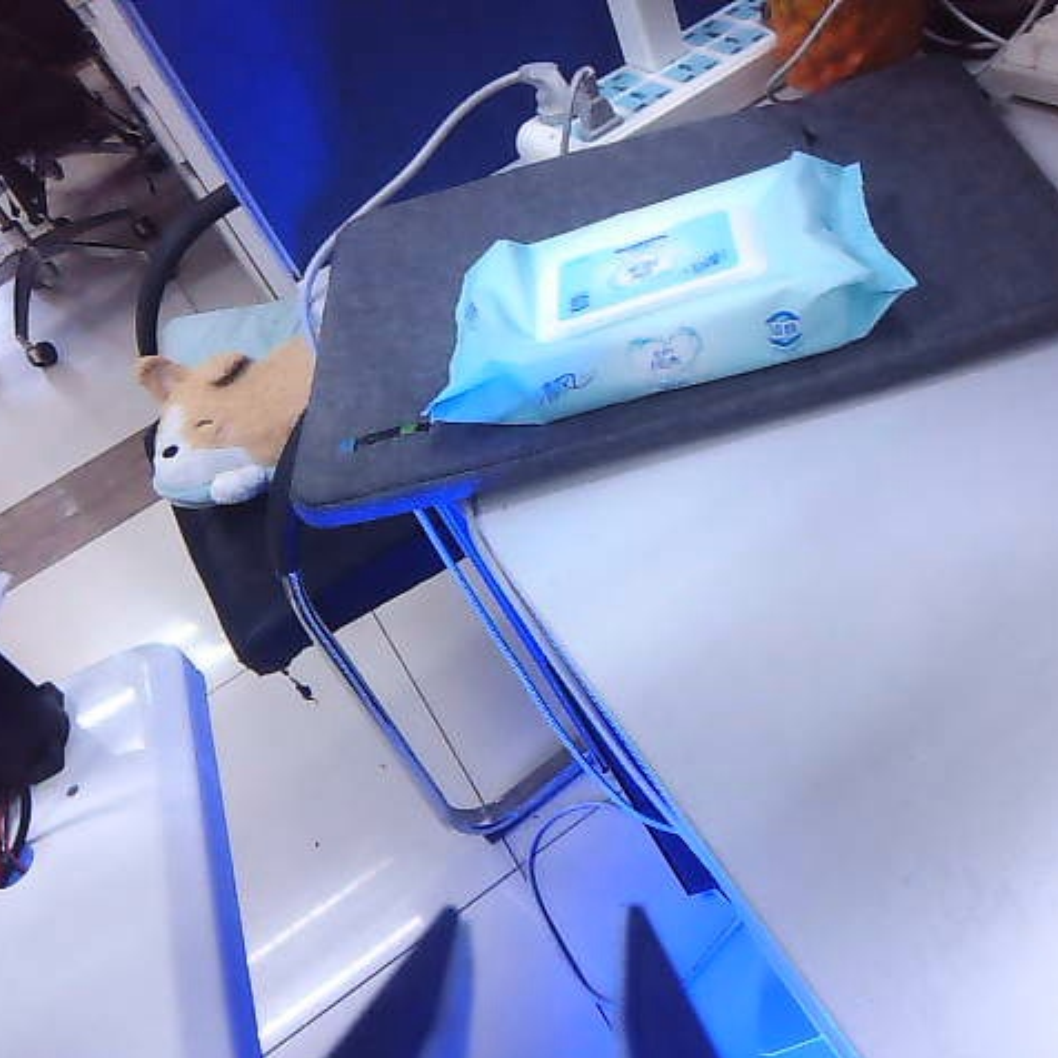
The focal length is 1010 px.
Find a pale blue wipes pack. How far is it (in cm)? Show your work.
Position in the image: (750, 272)
Opposite edges: (452, 357), (875, 233)
Size in the image = √((875 - 452)² + (357 - 233)²) = 441 px
Actual size ≈ 21.4 cm
Depth = focal length × actual size / size in the image = 1010 × 21.4 / 441 = 49.0 cm
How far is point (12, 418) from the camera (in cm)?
257.8
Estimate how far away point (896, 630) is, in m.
0.392
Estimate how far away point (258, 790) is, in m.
1.510
